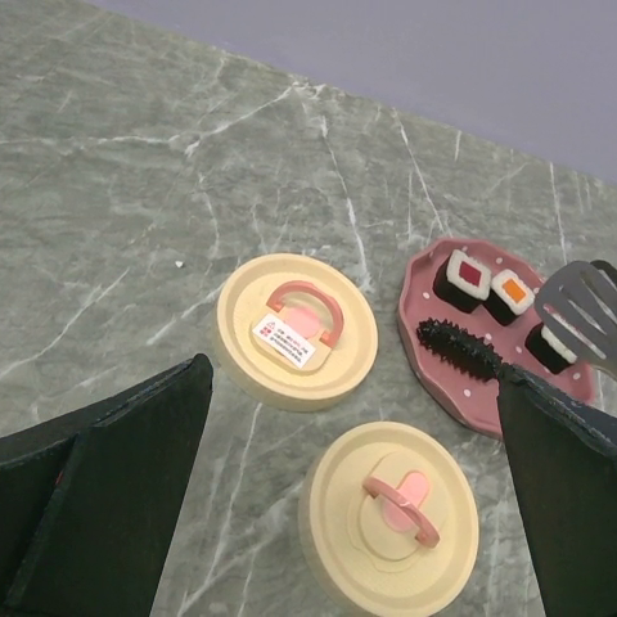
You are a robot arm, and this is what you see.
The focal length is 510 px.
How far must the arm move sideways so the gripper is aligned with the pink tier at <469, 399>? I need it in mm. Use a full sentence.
The lateral move that lines the hand up with the pink tier at <469, 399> is 80 mm right.

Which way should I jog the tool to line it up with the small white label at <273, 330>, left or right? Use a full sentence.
To line up with the small white label at <273, 330>, the gripper must shift left.

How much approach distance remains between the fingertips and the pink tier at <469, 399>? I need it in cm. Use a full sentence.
Moving straight along its axis, the tool tip reaches the level of the pink tier at <469, 399> after 11.5 cm.

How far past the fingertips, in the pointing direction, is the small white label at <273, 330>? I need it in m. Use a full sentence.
In the pointing direction, the distance still to close between the jaws and the small white label at <273, 330> is 0.119 m.

